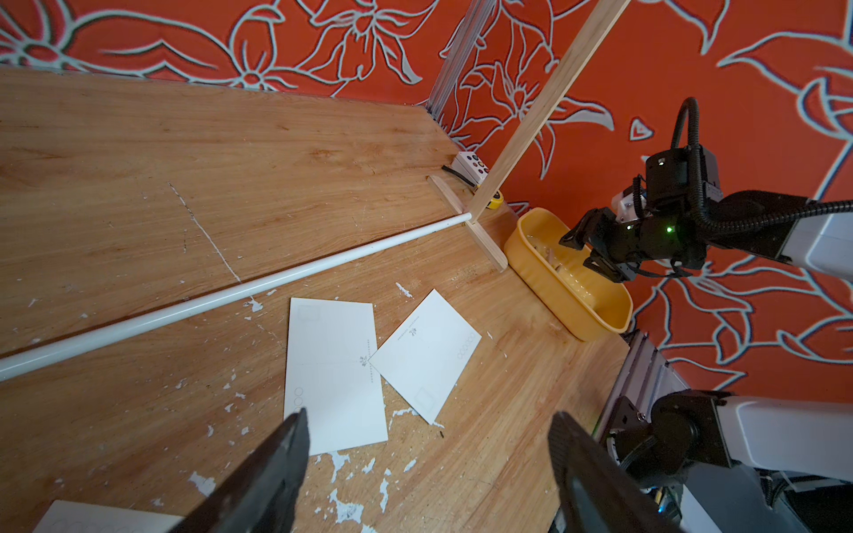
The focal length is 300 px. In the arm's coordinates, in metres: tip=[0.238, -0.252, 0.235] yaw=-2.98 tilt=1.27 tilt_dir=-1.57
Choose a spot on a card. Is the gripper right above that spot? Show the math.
Card: pixel (422, 358)
Going straight down, the gripper lands at: (308, 510)
Gap right in the picture: about 0.096 m
Gap up in the picture: about 0.140 m
Picture right, in the arm's axes = (cos(yaw), sin(yaw)) = (cos(-2.98), sin(-2.98)) = (-0.987, -0.161)
Picture up, in the arm's axes = (-sin(yaw), cos(yaw)) = (0.161, -0.987)
Move = gap right * picture right + gap up * picture up = 0.096 * (-0.987, -0.161) + 0.140 * (0.161, -0.987) = (-0.072, -0.154) m
Goal = tip + move = (0.238, -0.252) + (-0.072, -0.154) = (0.166, -0.406) m
Length of the move = sqrt((-0.072)^2 + (-0.154)^2) = 0.170 m
Lined up (within 0.02 m)? 0.170 >= 0.02, so no
